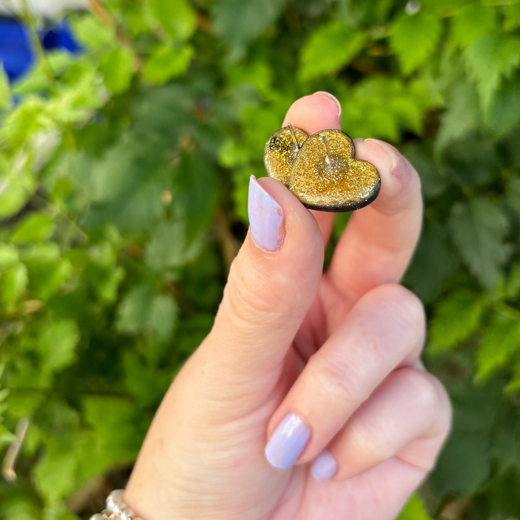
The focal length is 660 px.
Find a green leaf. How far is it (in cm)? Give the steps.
Position in the image: (481, 237)
Edge pixels: (472, 199), (492, 287)
Apparent size = √((492 - 472)² + (287 - 199)²) = 90 px
Actual size ≈ 5.0 cm
Distance = focal length · actual size / apparent size = 660 · 5.0 / 90 = 36.7 cm
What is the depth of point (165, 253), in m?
0.420
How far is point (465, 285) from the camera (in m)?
0.402
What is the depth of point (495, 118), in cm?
33.5
